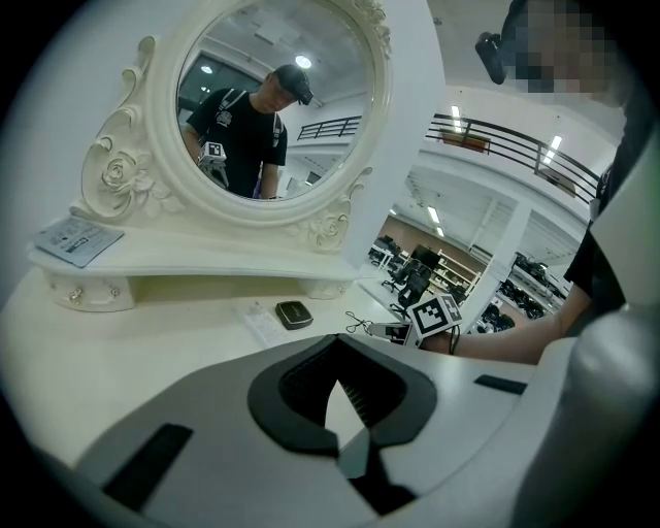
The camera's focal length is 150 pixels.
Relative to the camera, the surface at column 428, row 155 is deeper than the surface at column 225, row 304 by 1.822 m.
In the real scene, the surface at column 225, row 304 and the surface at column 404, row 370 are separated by 0.324 m, point to point.
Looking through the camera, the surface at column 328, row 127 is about 3.810 m away.
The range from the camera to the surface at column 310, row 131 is 4.121 m.
